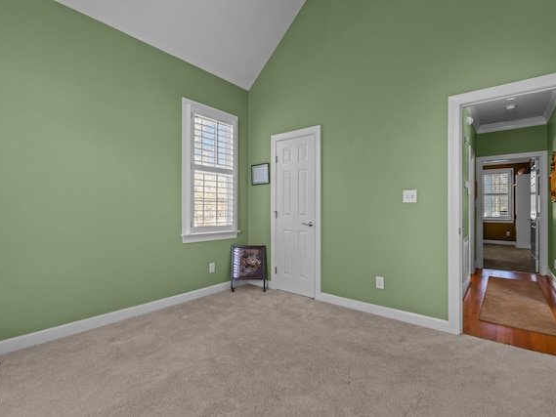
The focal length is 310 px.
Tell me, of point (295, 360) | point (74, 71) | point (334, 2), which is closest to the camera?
point (295, 360)

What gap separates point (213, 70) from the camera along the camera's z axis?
12.6ft

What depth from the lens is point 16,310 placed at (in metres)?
2.39

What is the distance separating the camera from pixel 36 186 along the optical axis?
2.49m

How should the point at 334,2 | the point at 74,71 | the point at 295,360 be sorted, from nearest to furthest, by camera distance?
the point at 295,360
the point at 74,71
the point at 334,2

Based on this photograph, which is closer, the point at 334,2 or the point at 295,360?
the point at 295,360

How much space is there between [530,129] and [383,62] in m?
4.13

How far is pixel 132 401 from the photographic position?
1754 mm

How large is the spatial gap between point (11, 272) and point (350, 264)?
3.06 metres

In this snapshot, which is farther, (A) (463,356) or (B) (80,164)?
(B) (80,164)

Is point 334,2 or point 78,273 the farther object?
point 334,2

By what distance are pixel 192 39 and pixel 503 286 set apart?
525 centimetres

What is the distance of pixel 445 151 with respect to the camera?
9.01 feet

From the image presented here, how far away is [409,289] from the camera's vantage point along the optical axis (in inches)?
117

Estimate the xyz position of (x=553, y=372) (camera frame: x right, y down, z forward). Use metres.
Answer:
(1.85, 1.10, 2.06)

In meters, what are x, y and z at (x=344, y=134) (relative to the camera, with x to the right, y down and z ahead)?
(0.74, -0.83, 3.43)

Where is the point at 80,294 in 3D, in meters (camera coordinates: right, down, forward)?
(-1.77, 0.77, 2.74)

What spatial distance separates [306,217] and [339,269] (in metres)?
0.75

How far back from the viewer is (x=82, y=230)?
2750 mm

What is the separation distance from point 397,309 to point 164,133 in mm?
3066

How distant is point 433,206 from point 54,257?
337cm

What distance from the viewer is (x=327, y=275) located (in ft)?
11.7

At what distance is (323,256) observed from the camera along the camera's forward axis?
3612mm
